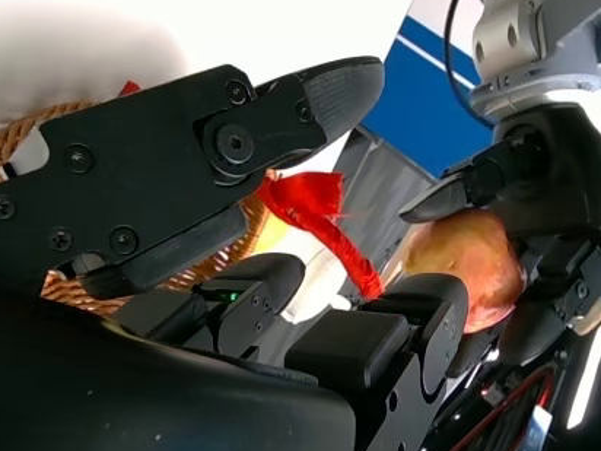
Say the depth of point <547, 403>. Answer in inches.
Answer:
162.7 inches.
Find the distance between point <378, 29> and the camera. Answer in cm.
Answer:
58.7 centimetres.
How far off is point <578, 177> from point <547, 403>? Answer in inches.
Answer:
173.7 inches.
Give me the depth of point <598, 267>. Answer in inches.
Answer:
12.2 inches.
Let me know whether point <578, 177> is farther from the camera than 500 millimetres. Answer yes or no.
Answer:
No.
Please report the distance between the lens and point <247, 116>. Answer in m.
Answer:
0.092 metres.
